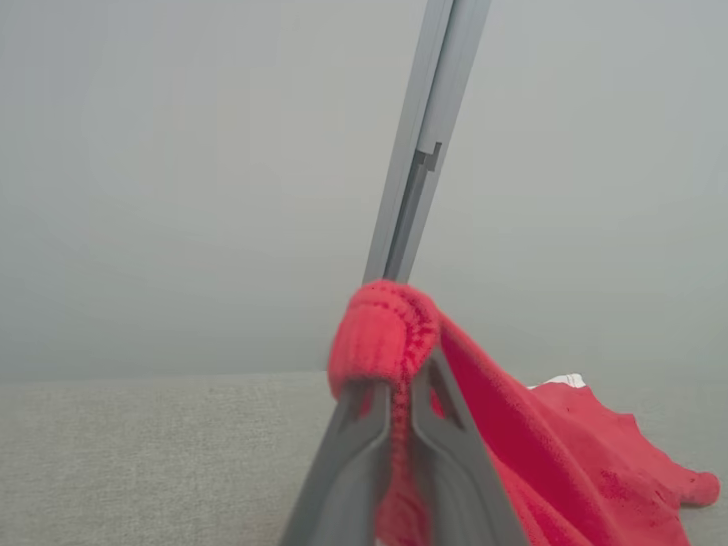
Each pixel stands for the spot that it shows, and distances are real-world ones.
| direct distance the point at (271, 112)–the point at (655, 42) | 49.7 cm |
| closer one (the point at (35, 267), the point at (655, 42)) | the point at (35, 267) |
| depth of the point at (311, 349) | 65.0 cm |
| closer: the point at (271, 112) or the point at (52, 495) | the point at (52, 495) |
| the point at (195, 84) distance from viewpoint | 47.7 cm |
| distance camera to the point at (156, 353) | 57.6 cm |
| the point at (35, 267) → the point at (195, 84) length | 23.3 cm |
